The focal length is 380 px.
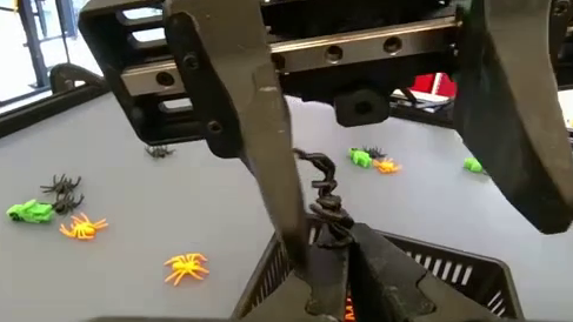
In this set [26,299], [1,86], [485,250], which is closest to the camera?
[26,299]

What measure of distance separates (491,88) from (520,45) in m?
0.01

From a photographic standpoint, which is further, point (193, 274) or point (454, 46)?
point (193, 274)

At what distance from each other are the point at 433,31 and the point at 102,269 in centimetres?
27.4

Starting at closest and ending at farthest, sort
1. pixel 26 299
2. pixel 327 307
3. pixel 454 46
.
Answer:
pixel 327 307
pixel 454 46
pixel 26 299

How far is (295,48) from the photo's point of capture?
0.12m

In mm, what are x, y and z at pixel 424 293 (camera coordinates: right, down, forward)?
(23, 22, 63)

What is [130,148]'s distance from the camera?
0.45 m

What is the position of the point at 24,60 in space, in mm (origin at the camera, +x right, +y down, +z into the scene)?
(-2036, -780, 3025)

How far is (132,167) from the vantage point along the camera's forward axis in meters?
0.41

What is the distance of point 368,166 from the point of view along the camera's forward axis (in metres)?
0.46

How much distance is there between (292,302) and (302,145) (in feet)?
1.44

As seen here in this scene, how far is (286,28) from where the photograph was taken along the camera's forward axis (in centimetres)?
12.9

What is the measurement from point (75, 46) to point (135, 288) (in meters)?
3.46

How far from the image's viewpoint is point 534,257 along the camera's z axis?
34.3 cm

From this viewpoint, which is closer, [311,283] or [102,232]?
[311,283]

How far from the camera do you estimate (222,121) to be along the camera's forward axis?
0.13 meters

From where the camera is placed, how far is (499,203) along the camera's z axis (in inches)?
16.48

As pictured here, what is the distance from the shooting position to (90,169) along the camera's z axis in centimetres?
40.0

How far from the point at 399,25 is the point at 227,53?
2.30 inches

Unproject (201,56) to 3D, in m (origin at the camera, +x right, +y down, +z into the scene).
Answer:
(-0.025, -0.030, 0.113)

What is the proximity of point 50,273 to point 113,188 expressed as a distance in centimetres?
11.3

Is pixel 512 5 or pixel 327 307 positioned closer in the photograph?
pixel 327 307
